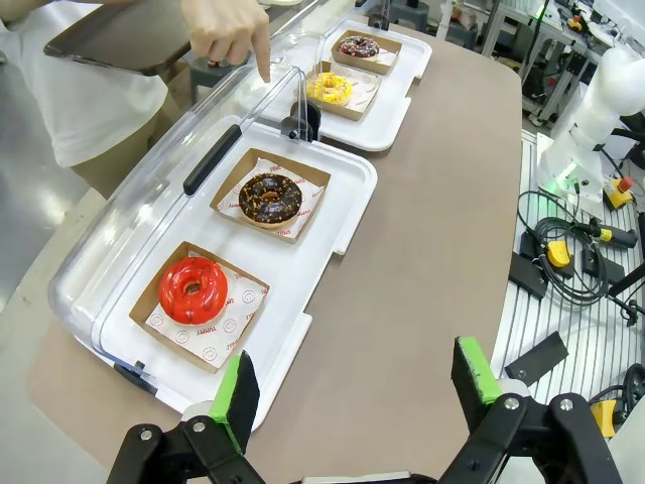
Question: The red donut at <194, 288> is how far from the table at <443, 222>? Measure in centimeters.
Answer: 39.1

Question: Given the red donut at <194, 288> and the table at <443, 222>, return the one farther from the camera.
Answer: table

Question: Compute the norm of the vector from point <282, 395> to point <279, 416>. Measure in centimeters.
Answer: 2.7

Question: point <298, 243> further than 20 cm from cam
Answer: yep

Question: I want to know how far point <434, 315> is from the camera. Measure in centimeters.
Answer: 48.7

Question: What's the camera depth reading for point <46, 194>? Measure in centimeters.
Answer: 161.5

Question: Tell me how far into the scene point <404, 424> sits, measured from the camera. Measure in centimeters.
Answer: 41.2

Question: What's the z-distance of point <279, 416> from the camera? Measure in centimeters.
Answer: 40.8

